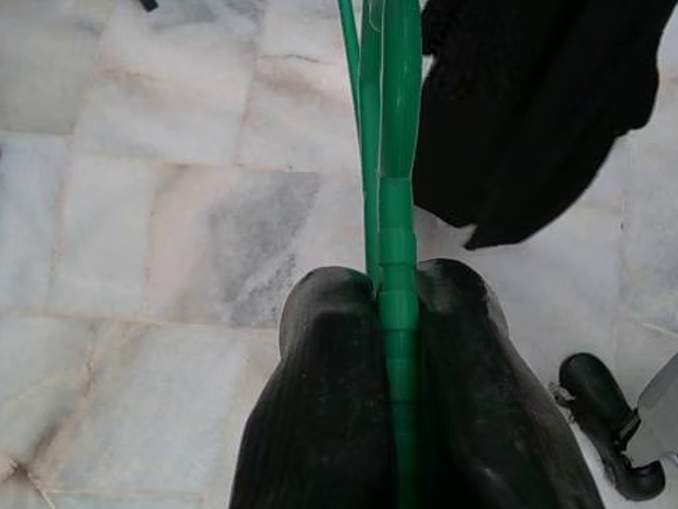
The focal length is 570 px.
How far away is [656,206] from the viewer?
0.813 m

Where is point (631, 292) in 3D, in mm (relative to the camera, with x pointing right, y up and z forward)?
(406, -54, 776)

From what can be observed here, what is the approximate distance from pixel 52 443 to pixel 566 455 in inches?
32.65

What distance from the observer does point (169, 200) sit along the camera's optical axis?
0.838 metres

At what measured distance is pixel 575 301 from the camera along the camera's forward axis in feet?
2.544

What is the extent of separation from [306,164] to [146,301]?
0.997 ft

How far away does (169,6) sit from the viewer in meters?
0.932

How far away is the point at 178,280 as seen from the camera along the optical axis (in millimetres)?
805

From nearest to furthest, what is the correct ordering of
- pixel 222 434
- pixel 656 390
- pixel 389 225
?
pixel 389 225, pixel 656 390, pixel 222 434

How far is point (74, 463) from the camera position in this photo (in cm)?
74.0

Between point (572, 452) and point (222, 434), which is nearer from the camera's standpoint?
point (572, 452)

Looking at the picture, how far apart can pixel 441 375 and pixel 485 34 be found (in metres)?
0.417

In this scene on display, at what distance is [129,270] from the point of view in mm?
811

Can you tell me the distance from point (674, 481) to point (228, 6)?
3.111 ft

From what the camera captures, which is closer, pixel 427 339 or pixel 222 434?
pixel 427 339

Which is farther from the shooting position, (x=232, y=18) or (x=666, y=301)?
(x=232, y=18)

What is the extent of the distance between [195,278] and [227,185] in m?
0.147

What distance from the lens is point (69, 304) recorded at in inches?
31.52

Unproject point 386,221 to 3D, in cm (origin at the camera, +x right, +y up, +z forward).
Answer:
(0.7, 0.5, 8.5)

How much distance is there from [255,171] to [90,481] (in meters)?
0.476

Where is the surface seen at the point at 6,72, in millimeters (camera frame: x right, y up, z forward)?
(-533, 292, 911)

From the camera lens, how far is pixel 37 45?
92.1cm

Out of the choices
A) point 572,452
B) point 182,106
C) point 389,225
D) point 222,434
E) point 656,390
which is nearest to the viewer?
point 572,452
